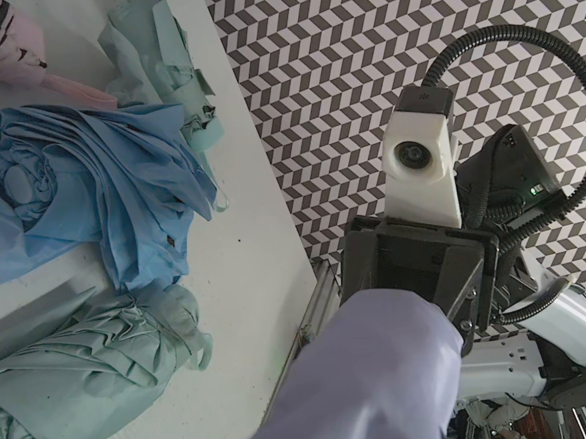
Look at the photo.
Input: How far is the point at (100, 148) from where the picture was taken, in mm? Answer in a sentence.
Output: The camera is separated from the point at (100, 148) by 307 mm.
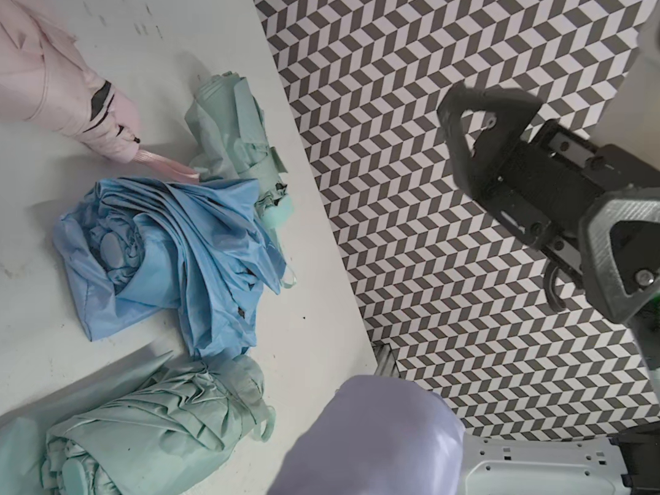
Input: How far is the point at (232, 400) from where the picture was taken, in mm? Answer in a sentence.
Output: The camera is separated from the point at (232, 400) by 323 mm.
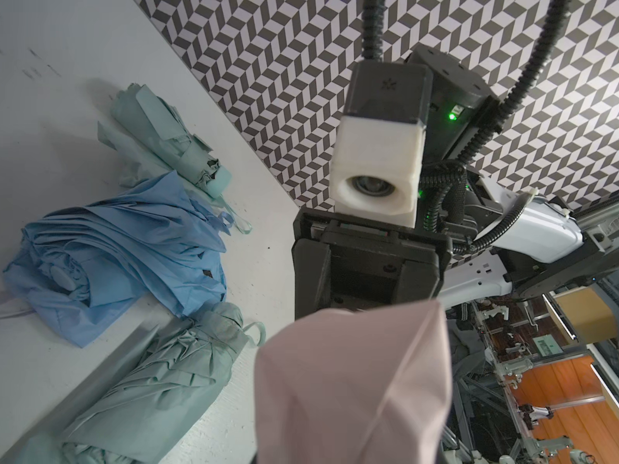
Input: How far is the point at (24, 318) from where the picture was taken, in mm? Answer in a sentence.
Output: The camera is separated from the point at (24, 318) by 227 mm.
